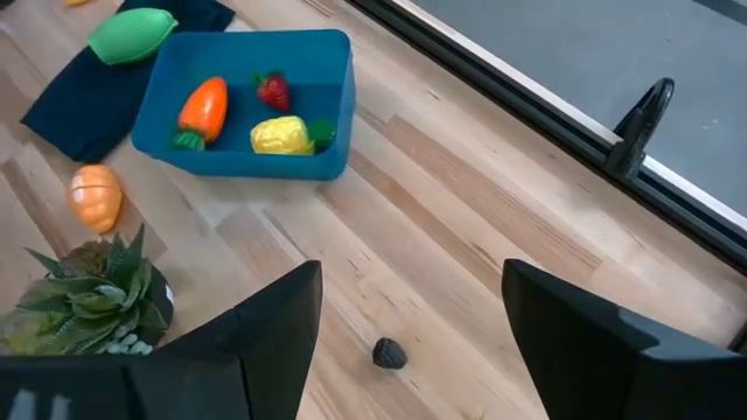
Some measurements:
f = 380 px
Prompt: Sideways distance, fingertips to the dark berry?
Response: 0.3cm to the left

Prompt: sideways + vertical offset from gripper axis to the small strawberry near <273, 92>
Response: 11.6cm to the left, then 3.4cm up

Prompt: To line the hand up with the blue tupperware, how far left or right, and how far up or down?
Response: 19.2cm to the left, then 6.8cm up

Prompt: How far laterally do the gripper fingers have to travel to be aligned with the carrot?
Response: 18.3cm to the left

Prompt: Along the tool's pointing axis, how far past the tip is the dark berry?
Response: approx. 13.6cm

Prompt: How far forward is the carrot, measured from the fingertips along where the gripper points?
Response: approx. 28.1cm

